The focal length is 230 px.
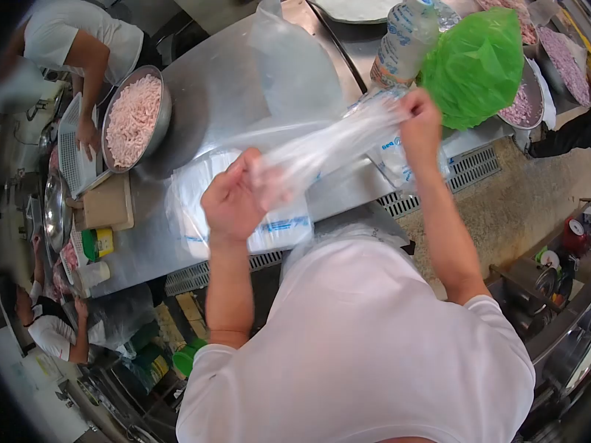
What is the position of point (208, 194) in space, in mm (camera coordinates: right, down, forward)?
(-102, -31, 251)

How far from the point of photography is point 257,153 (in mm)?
247

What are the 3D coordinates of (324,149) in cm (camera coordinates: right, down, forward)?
(3.3, -8.4, 25.5)

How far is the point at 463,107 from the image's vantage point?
0.263m

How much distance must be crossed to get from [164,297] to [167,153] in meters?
1.737

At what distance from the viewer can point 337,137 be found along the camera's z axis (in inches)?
9.97

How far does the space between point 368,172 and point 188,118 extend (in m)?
0.552

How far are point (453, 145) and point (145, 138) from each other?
2.676ft

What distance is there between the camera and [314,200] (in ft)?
1.770

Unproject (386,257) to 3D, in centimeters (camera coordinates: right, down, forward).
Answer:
(15.0, 6.0, 35.3)

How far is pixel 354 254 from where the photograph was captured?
36.5cm

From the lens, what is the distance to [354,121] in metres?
0.247

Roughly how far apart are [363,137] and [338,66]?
1.204 ft

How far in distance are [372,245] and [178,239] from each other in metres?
0.481

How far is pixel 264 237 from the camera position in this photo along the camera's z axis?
57.4cm

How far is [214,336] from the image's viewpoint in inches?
14.03

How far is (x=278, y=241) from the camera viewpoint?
57.1 cm

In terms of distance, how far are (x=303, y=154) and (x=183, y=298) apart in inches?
71.11
